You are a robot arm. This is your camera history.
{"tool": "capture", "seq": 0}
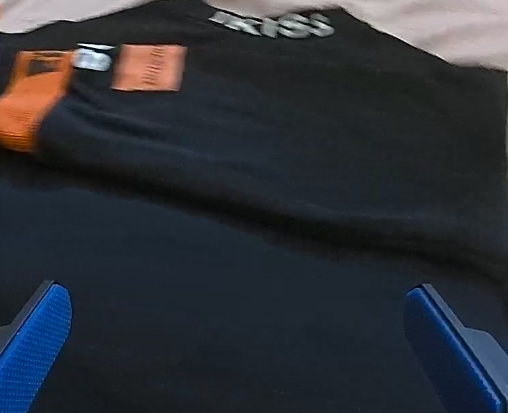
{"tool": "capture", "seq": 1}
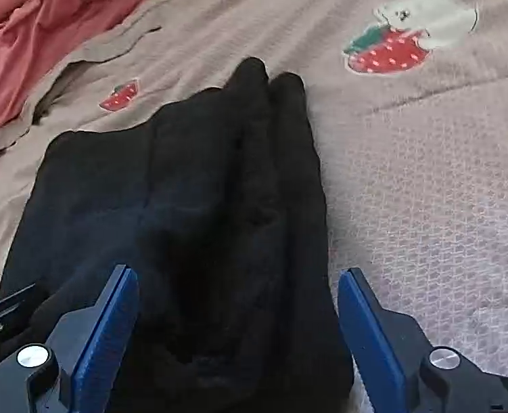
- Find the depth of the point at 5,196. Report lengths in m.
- 0.446 m
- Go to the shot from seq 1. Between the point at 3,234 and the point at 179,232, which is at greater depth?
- the point at 3,234
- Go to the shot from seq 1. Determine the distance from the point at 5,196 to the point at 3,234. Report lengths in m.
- 0.074 m
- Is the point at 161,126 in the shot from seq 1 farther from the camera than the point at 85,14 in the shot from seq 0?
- no
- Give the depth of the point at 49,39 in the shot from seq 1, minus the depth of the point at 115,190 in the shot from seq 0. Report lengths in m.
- 0.330 m
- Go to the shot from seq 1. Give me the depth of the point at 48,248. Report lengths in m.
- 0.215 m
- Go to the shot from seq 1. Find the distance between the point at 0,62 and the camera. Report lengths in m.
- 0.544 m
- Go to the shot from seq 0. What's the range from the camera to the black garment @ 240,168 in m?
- 0.228 m
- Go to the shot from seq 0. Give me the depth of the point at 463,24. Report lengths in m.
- 0.333 m
